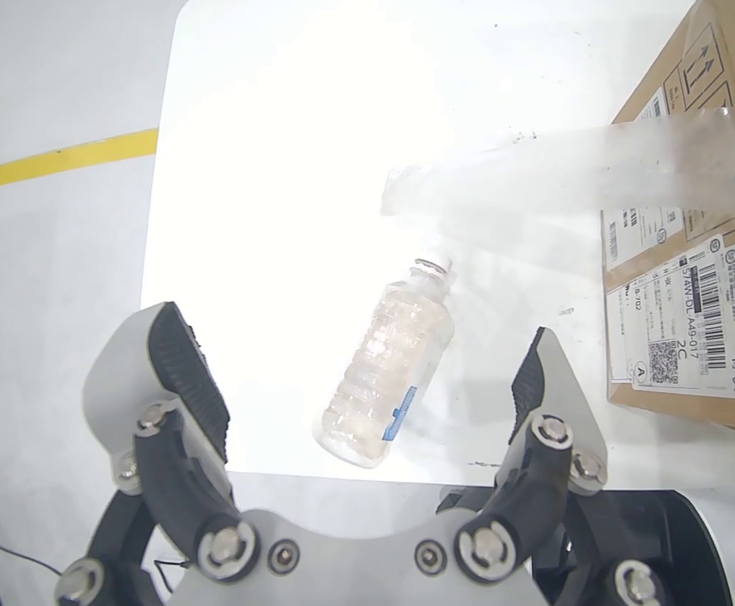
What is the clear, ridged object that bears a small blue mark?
A plastic bottle

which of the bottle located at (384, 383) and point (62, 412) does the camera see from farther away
point (62, 412)

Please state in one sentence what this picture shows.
A two-fingered gripper is positioned above a white table on which a clear plastic bottle lies near a strip of translucent plastic and a cardboard box with shipping labels.

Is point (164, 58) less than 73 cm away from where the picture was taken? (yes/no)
no

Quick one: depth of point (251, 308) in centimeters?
35.2 cm

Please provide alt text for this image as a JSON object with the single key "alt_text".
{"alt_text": "View past an open gripper of a transparent bottle lying on a white table, with a labelled cardboard box at the right."}

